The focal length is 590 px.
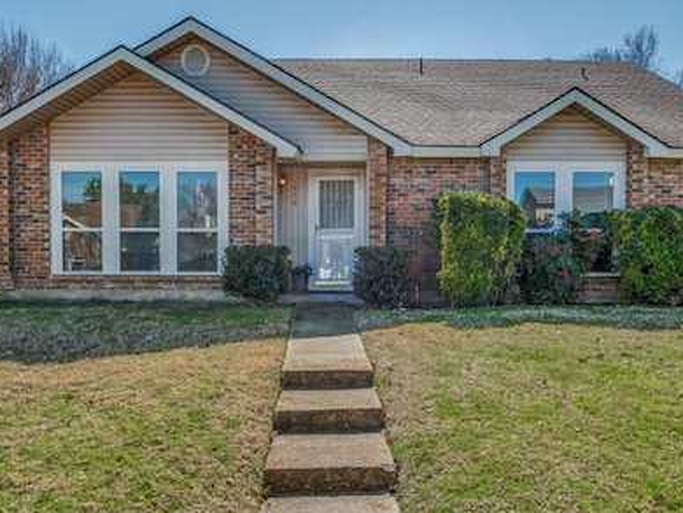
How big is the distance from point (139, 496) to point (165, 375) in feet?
7.43

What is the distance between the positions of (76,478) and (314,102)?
852 centimetres

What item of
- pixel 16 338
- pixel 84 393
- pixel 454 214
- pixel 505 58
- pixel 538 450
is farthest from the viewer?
pixel 505 58

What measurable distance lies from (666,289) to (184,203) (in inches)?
340

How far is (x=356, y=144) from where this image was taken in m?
11.3

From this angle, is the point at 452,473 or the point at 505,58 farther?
the point at 505,58

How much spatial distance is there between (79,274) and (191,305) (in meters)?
2.43

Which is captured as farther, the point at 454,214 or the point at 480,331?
the point at 454,214

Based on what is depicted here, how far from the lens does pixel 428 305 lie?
10.7m

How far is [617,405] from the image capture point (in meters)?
4.96

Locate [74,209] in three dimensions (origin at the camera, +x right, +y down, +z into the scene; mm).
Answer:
(-4934, -878, 10920)

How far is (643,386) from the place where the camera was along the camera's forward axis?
540 centimetres

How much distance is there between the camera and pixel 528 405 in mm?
4980

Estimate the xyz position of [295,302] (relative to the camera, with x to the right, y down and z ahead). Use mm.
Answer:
(-825, 802, 10523)

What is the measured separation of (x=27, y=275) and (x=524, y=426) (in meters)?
9.62

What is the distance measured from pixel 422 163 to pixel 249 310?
4.48 meters

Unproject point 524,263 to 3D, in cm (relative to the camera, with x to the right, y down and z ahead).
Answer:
(326, 12, 1059)

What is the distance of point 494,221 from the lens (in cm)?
961

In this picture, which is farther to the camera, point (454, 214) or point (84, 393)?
point (454, 214)

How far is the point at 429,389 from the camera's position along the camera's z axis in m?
5.41

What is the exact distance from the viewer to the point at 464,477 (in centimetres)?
388

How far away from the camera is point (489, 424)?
15.1 ft

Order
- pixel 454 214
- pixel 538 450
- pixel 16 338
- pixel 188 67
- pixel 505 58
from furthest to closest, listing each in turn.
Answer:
pixel 505 58 → pixel 188 67 → pixel 454 214 → pixel 16 338 → pixel 538 450
